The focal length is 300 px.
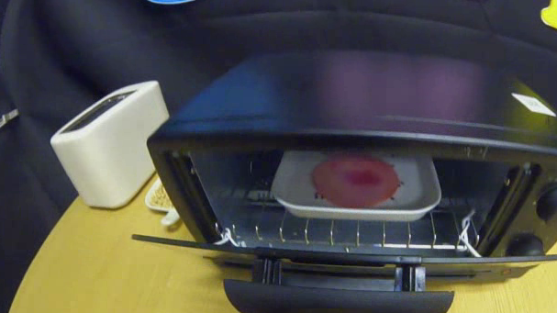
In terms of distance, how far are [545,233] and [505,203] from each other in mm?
59

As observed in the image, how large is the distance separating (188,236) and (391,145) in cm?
29.0

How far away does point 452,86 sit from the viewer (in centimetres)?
22.3

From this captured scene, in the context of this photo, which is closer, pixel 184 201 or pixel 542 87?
pixel 184 201

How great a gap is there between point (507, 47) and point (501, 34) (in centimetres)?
4.1

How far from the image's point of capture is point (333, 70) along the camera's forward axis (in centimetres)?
27.7

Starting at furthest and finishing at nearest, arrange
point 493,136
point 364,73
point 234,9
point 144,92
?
point 234,9, point 144,92, point 364,73, point 493,136

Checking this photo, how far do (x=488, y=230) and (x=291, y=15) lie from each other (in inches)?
23.25

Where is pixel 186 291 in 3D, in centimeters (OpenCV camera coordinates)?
(-10.6, 15.6, 28.2)

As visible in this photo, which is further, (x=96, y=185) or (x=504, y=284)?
(x=96, y=185)

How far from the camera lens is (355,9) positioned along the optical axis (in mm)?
551

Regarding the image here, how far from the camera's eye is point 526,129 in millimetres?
151

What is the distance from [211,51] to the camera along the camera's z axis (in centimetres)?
64.7

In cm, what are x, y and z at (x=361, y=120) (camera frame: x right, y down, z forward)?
(4.8, -2.5, 17.3)

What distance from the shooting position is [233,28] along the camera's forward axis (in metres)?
0.611

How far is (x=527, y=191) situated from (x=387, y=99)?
0.123 meters

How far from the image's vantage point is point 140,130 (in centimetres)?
48.9

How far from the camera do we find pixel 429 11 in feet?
1.700

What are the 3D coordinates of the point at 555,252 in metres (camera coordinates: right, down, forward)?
(0.315, 0.114, 0.218)

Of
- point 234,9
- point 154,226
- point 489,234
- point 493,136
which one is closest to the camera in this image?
point 493,136

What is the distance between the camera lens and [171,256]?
33.2 centimetres

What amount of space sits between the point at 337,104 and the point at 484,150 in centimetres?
10.1

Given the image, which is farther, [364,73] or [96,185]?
[96,185]
